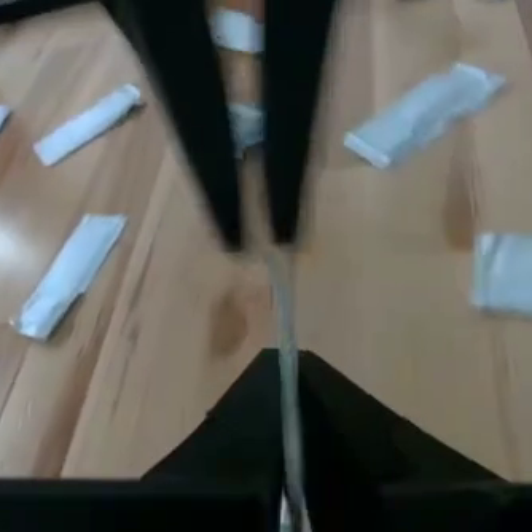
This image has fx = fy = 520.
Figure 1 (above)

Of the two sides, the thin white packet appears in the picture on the right.
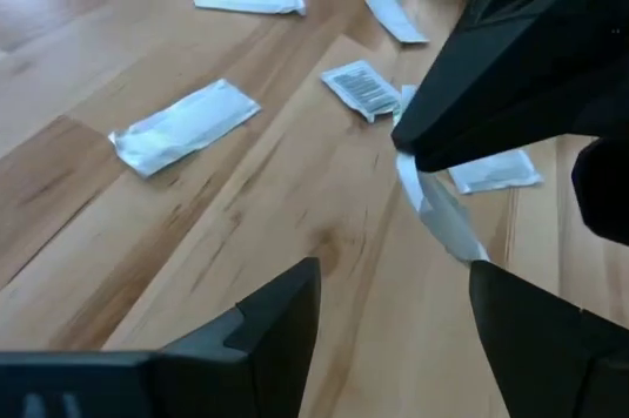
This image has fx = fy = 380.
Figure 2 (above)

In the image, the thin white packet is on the left.
